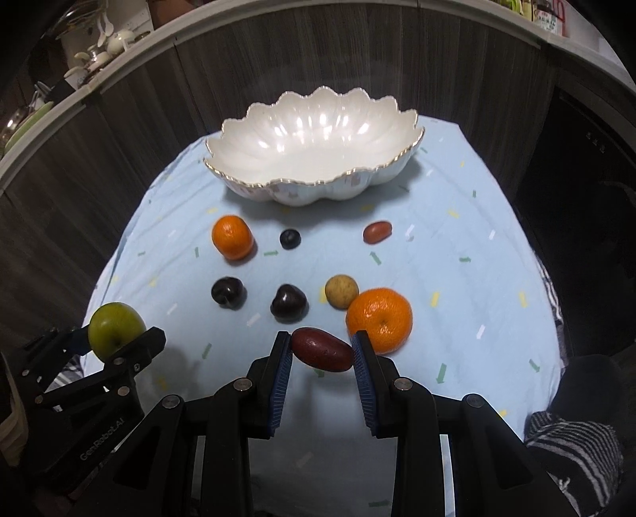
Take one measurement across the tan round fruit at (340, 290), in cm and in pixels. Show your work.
True size ≈ 2.7 cm
Endpoints: (330, 304), (351, 277)
Size in pixels = √((351 − 330)² + (304 − 277)²) = 34 px
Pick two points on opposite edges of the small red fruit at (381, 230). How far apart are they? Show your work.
True size ≈ 3.1 cm
Endpoints: (363, 238), (392, 226)
Size in pixels = √((392 − 363)² + (238 − 226)²) = 31 px
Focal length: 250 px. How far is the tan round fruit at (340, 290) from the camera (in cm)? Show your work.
Distance from the camera = focal length × true size ÷ size in pixels = 250 × 2.7 ÷ 34 = 19.9 cm
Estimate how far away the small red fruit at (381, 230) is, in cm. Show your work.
Distance from the camera = focal length × true size ÷ size in pixels = 250 × 3.1 ÷ 31 = 25.0 cm
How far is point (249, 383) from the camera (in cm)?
7.3
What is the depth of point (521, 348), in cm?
15.2
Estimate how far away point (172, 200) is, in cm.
31.7
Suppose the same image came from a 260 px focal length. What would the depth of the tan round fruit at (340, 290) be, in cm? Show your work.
Distance from the camera = focal length × true size ÷ size in pixels = 260 × 2.7 ÷ 34 = 20.6 cm
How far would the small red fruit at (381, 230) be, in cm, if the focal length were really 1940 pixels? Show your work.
Distance from the camera = focal length × true size ÷ size in pixels = 1940 × 3.1 ÷ 31 = 194.0 cm
